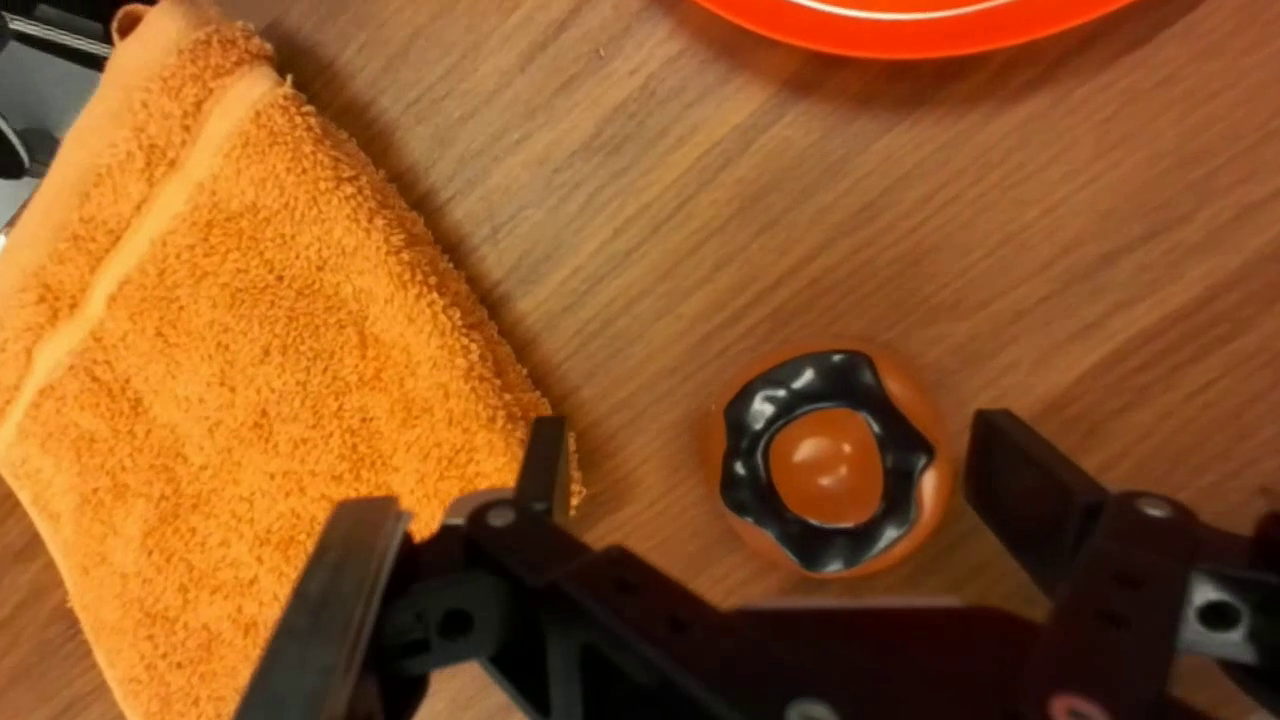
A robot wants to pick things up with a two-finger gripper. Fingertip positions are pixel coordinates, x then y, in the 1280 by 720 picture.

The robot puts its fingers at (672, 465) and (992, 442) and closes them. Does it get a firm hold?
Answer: Yes

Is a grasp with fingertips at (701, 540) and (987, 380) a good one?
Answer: Yes

